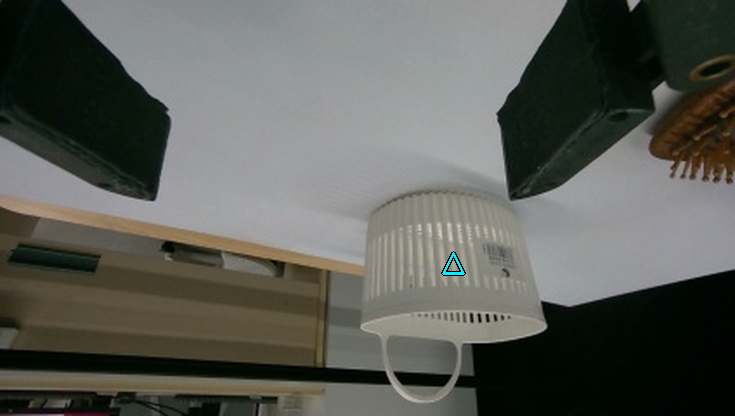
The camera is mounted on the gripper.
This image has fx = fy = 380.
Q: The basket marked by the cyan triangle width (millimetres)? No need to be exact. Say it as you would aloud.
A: One hundred forty-one millimetres
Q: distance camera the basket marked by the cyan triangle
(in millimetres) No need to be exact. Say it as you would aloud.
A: Two hundred seventy-five millimetres
